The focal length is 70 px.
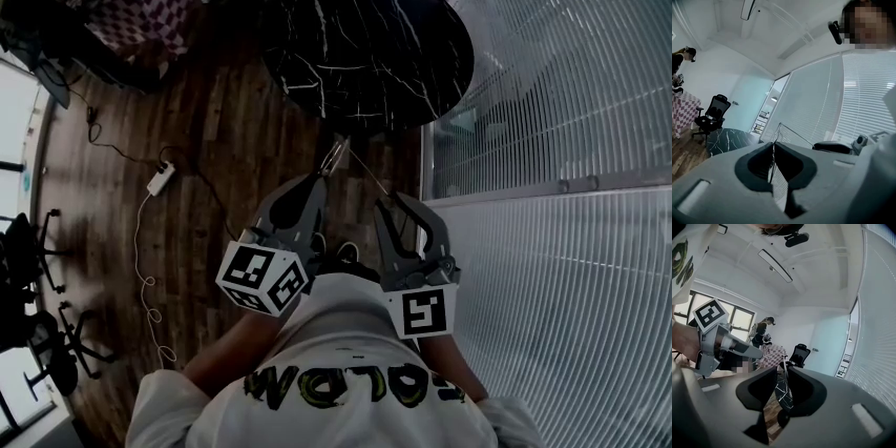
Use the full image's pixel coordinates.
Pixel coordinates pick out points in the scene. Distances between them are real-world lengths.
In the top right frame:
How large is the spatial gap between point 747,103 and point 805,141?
2.023m

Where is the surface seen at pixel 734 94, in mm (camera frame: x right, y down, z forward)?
(-1551, -562, 1672)

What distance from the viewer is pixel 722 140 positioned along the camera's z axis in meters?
0.490

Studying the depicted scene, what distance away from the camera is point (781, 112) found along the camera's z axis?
122.7cm

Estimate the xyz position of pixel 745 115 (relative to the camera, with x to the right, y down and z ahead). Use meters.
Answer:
(-1.290, 0.116, 1.978)

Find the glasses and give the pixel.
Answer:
[796,133]

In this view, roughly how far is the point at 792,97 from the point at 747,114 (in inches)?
65.22

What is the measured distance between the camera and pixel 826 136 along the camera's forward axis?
545 millimetres

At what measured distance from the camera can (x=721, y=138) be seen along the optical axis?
1.634ft

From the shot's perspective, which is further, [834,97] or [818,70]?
[818,70]

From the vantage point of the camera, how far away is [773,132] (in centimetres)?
117.0

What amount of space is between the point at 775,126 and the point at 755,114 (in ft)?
4.284

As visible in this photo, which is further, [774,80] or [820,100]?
[774,80]

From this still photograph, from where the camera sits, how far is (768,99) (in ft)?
7.713

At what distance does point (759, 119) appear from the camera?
2282 mm

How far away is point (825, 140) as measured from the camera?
537 mm

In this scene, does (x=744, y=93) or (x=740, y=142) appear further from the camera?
(x=744, y=93)

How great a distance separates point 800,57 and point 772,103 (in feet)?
5.703
